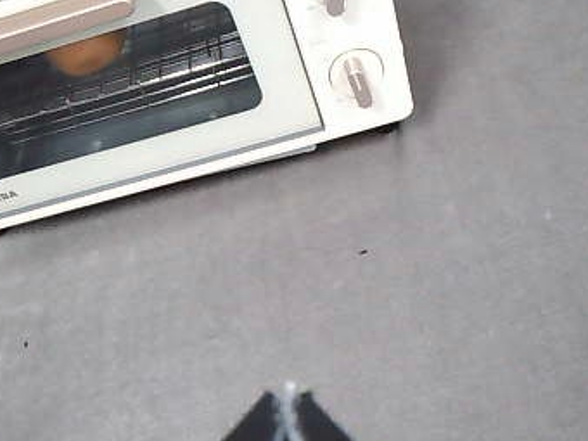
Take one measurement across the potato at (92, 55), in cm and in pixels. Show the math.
Real span ~ 4.7 cm
Edge pixels: (54, 66), (124, 46)
Span in pixels = sqrt((124 - 54)**2 + (66 - 46)**2) = 73 px
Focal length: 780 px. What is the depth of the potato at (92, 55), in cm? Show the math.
Distance from the camera = focal length * real span / span in pixels = 780 * 4.7 / 73 = 50.2 cm
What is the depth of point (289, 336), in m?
0.500
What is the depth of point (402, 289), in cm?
50.0
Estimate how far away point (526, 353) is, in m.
0.450
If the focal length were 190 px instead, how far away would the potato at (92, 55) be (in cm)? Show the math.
Distance from the camera = focal length * real span / span in pixels = 190 * 4.7 / 73 = 12.2 cm
